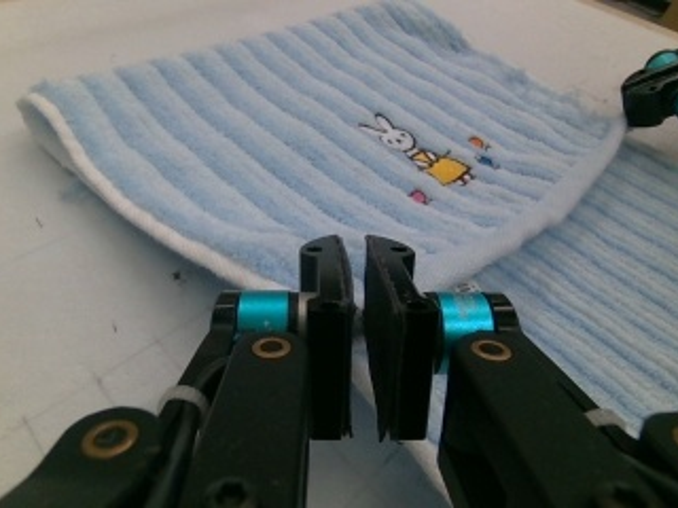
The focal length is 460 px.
depth to the spot at (577, 350) - 17 centimetres
depth to the small printed rabbit at (414, 153) - 22 centimetres
depth to the spot at (62, 45) - 25 centimetres
depth to the spot at (172, 89) - 21 centimetres
